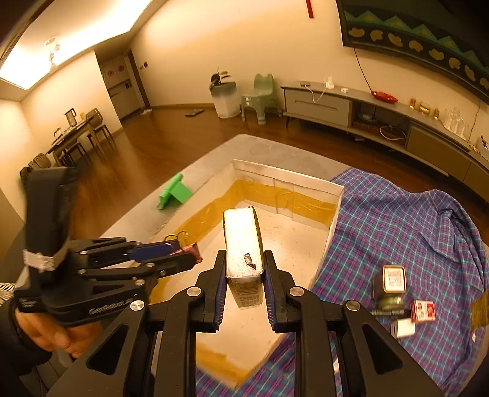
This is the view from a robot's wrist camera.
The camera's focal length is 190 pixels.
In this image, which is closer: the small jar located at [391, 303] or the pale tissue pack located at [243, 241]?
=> The pale tissue pack.
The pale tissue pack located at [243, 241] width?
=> Roughly 22 millimetres.
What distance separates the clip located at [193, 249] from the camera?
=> Roughly 177 millimetres.
